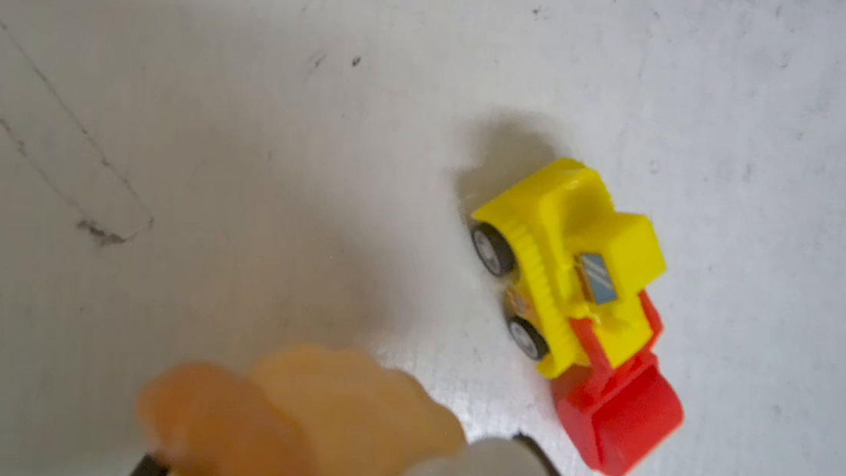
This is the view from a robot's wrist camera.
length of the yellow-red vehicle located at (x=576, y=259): 6.9 centimeters.
